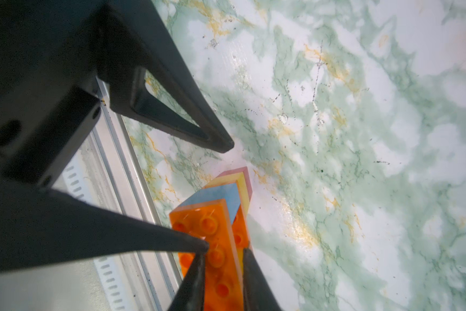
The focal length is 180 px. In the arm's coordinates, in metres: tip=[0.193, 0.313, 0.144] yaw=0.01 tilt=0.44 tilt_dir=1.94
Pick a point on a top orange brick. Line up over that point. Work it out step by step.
Top orange brick: pixel (207, 220)
Spot straight below the gripper: (227, 261)
Error right in the image ≈ -0.011 m
Error up in the image ≈ 0.020 m
Image right, in the arm's axes = (cos(yaw), sin(yaw)) = (cos(0.01), sin(0.01)) = (1.000, 0.010)
Image up, in the arm's axes = (-sin(yaw), cos(yaw)) = (-0.010, 1.000)
Move = error right * image right + error up * image up = -0.011 * (1.000, 0.010) + 0.020 * (-0.010, 1.000) = (-0.011, 0.020) m
Target = tip + move = (0.193, 0.313) + (-0.011, 0.020) = (0.182, 0.333) m
Length of the move = sqrt((-0.011)^2 + 0.020^2) = 0.023 m
Already lined up (within 0.02 m)? 0.023 >= 0.02, so no
